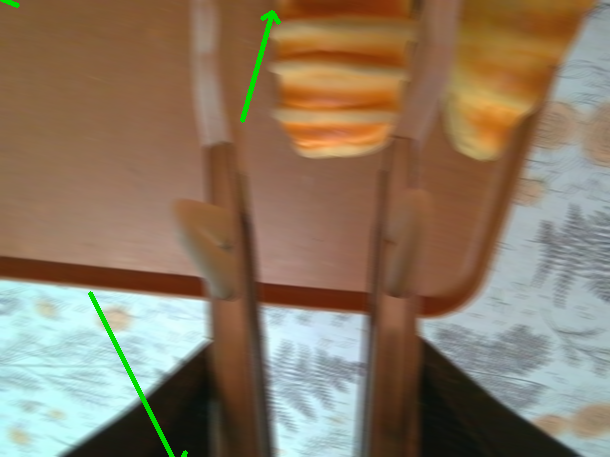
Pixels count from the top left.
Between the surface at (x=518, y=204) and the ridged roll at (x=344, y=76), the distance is 145 mm.
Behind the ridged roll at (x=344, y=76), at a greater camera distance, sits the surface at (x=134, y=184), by 56 mm.
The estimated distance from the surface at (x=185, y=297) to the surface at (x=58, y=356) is 119 mm.
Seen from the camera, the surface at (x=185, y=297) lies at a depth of 231 mm.
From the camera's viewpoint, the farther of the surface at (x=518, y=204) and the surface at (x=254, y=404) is the surface at (x=518, y=204).
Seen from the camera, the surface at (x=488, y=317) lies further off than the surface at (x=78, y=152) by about 55 mm.
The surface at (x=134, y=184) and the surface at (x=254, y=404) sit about 179 mm from each other.
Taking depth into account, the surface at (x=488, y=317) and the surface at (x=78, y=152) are 283 mm apart.
